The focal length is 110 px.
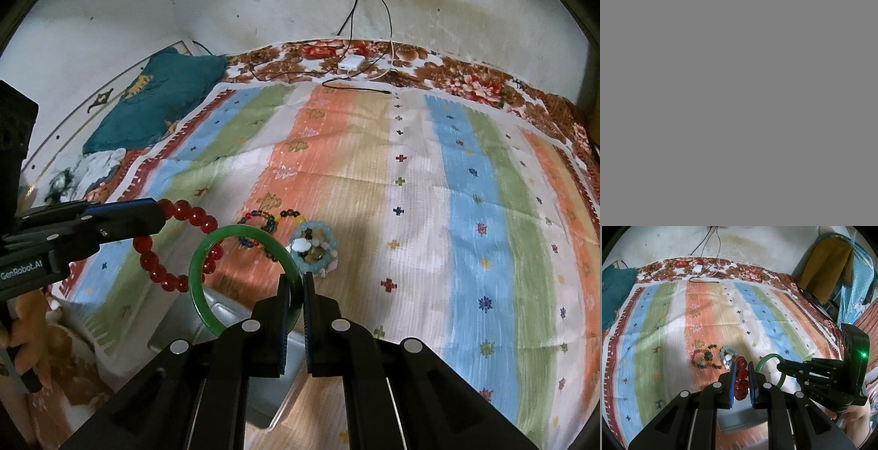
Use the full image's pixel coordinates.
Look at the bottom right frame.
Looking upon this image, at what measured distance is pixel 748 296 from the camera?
1.930 feet

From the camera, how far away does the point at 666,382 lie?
0.665ft

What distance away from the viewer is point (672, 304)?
36.7 cm

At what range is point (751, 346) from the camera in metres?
0.37

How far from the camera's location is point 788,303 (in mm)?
770

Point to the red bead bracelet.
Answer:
[742, 378]

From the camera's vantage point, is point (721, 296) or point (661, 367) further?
point (721, 296)

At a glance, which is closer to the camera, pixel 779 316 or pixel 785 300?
pixel 779 316

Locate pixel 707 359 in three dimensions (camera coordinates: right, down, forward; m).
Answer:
(-0.097, 0.057, 0.289)

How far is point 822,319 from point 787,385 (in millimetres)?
923

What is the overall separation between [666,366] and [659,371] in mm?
25

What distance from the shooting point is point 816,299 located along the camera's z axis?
1.01 metres

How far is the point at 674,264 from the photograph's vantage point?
55.8 cm

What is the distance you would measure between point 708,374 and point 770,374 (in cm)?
18.9

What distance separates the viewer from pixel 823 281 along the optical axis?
0.76m

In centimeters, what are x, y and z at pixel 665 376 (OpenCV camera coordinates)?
(-19.9, 9.6, 21.2)

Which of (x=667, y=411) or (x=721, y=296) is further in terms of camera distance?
(x=721, y=296)

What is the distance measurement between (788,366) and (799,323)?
0.56m
